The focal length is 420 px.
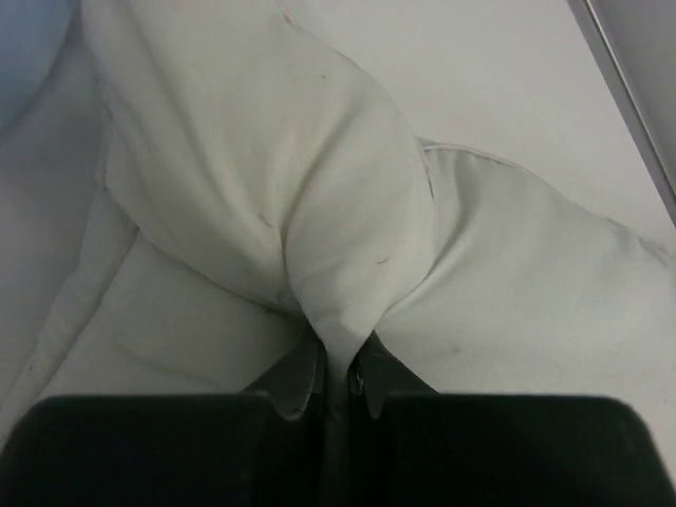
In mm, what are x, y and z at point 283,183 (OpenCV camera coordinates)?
(-21, -26, 146)

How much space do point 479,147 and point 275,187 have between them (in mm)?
215

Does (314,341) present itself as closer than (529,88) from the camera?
Yes

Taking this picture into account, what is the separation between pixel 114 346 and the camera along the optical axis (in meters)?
0.168

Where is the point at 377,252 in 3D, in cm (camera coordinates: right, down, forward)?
(1.3, -0.1, 15.5)

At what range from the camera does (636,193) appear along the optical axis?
0.411 metres

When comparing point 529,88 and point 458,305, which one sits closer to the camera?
point 458,305

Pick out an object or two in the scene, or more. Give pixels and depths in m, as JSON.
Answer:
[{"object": "pillow", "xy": [317, 201], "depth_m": 0.148}, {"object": "pale table", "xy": [496, 63], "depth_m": 0.307}]

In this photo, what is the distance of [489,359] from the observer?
237mm

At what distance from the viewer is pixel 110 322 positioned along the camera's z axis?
0.170 m

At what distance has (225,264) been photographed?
151 mm

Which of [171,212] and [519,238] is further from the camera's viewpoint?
[519,238]

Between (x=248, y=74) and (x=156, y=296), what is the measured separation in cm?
9.5

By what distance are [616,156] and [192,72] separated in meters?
0.400

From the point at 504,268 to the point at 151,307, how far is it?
197mm

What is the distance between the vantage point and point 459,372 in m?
0.223

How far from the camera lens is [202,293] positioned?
17.1 centimetres

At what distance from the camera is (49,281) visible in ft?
0.650
